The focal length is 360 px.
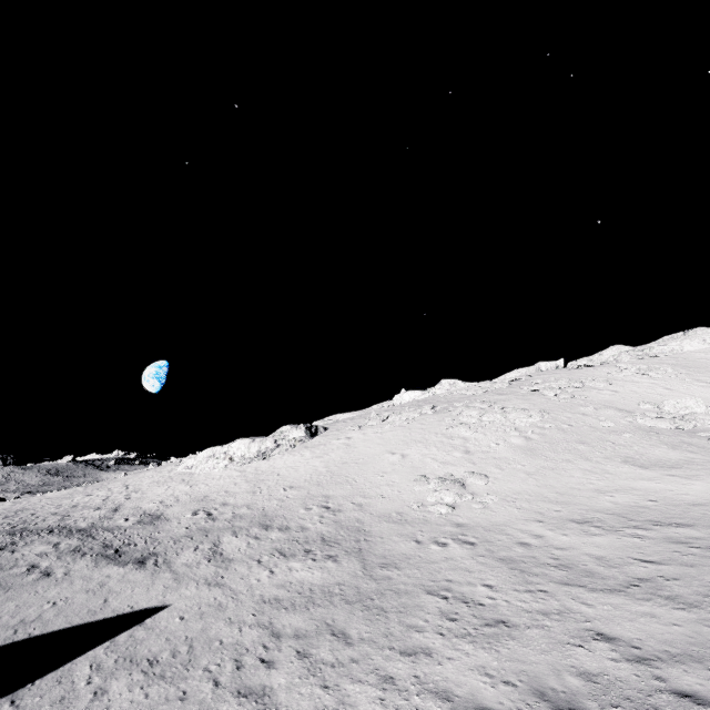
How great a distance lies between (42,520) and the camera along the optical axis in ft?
82.5

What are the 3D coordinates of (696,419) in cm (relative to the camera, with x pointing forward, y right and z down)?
(2475, 2378, 452)

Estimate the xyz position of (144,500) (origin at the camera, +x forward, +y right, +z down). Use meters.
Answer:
(27.89, -16.52, 11.46)

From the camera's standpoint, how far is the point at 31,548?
18781 millimetres

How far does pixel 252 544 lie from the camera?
57.4ft

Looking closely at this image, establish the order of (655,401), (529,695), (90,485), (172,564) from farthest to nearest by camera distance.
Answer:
(90,485), (655,401), (172,564), (529,695)

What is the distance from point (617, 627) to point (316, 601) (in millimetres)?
8685

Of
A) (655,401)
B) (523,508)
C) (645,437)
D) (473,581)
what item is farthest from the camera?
(655,401)

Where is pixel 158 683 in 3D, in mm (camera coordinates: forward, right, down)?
(8906, -4940, 8252)

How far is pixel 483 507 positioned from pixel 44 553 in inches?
882

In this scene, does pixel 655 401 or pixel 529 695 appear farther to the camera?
pixel 655 401

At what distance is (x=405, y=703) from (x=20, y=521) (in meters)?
31.2

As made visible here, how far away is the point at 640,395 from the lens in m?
32.3

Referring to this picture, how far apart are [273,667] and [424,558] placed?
698cm

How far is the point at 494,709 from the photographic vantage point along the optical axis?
7.17 meters

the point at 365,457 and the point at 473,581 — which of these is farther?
the point at 365,457

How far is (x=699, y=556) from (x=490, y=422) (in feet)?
61.8

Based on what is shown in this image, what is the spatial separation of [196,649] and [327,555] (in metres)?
6.34

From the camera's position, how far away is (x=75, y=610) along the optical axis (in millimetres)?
12594

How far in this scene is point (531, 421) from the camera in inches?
1115

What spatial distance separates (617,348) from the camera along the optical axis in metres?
53.1

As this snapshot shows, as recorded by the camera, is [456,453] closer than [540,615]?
No

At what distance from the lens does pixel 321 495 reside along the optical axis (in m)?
23.1
